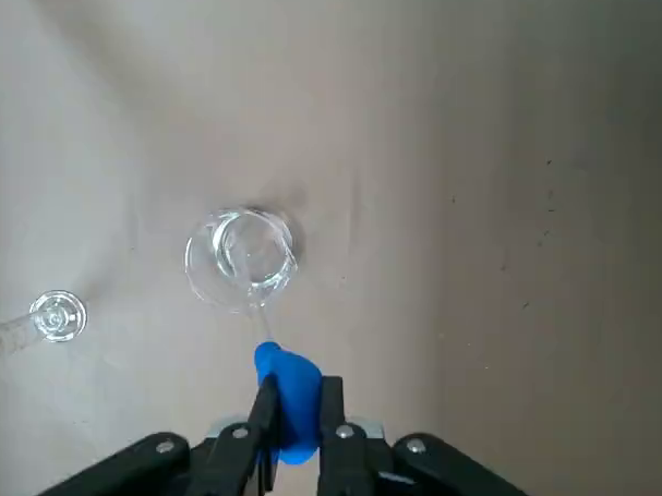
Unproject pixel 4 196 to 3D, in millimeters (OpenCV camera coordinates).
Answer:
(-361, -57, 461)

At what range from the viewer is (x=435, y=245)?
49.8cm

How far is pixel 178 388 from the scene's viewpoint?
1.625 feet

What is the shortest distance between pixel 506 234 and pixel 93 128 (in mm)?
487

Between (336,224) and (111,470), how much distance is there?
1.331 ft

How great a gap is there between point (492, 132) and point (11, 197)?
1.797ft

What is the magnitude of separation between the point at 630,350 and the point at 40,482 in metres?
0.738

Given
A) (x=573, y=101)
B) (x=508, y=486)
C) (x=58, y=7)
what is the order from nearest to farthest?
(x=508, y=486) → (x=58, y=7) → (x=573, y=101)

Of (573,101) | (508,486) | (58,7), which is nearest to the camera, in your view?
(508,486)

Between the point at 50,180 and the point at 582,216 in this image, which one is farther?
the point at 582,216

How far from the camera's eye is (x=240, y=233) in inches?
18.82

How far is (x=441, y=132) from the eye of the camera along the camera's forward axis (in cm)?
48.5

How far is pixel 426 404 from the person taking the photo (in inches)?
20.36

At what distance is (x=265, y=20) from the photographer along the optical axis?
18.13 inches

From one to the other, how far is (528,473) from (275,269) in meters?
0.414

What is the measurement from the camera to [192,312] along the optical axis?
487 mm

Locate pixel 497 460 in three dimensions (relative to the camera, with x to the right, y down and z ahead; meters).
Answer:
(0.211, 0.269, 0.532)

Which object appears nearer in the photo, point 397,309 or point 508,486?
point 508,486

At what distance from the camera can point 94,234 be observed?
47.2 cm

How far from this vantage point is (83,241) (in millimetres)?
471

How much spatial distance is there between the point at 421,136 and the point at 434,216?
0.304 feet

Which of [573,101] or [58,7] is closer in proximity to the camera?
[58,7]

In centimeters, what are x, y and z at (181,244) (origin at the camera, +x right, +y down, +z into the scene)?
(-17.0, -0.4, 47.9)
